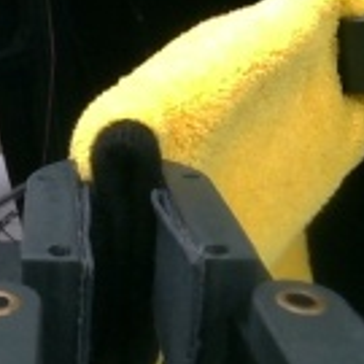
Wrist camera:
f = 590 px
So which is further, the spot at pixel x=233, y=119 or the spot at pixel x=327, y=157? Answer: The spot at pixel x=327, y=157 is further.
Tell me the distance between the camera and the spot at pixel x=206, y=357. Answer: 76 mm or so.
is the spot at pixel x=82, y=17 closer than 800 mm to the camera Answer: No.
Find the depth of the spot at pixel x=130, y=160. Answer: Depth: 80 mm.
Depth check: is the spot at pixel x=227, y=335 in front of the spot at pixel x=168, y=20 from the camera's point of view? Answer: Yes.
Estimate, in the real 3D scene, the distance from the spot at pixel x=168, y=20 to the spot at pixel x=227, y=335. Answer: Around 1285 mm.
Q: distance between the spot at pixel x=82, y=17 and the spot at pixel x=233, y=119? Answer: ~1304 mm
